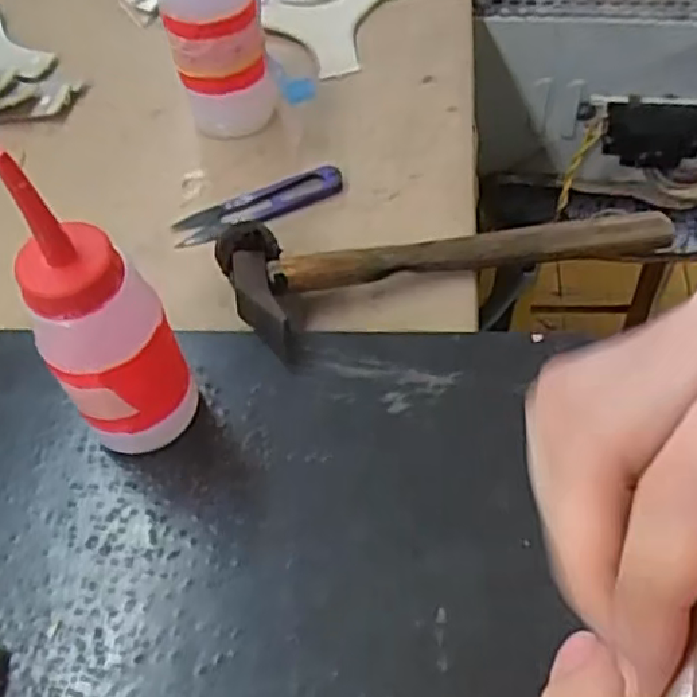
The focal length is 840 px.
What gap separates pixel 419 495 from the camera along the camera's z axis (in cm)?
35.2

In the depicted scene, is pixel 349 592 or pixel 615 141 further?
pixel 615 141

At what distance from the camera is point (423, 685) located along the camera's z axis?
1.018 ft

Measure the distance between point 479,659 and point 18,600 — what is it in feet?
0.605

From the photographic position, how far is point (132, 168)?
51.9cm

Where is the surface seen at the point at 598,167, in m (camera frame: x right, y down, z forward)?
(0.206, -0.150, 0.693)

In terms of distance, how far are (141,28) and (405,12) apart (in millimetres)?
185

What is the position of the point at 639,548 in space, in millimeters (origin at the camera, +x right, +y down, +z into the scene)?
(56, 39, 163)

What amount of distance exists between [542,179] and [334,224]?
301mm

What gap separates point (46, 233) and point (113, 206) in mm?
232

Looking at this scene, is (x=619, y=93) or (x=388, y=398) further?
(x=619, y=93)

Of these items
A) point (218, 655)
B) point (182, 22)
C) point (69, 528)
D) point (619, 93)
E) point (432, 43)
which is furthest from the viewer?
point (619, 93)

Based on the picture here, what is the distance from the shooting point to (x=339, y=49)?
0.560m

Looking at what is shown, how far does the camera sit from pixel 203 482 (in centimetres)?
36.2

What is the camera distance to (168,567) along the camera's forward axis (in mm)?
342

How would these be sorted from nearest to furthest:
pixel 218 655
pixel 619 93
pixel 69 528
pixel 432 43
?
pixel 218 655, pixel 69 528, pixel 432 43, pixel 619 93

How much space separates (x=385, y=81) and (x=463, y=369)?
0.802ft

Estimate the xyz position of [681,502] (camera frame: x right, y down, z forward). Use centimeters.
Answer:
(6.3, 2.9, 15.9)

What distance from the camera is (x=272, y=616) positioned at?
0.330 meters

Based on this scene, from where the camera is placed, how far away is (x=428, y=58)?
55.3 cm

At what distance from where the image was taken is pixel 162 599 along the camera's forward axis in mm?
335

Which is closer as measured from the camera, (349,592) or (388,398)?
(349,592)

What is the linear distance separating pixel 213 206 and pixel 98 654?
25.7 centimetres
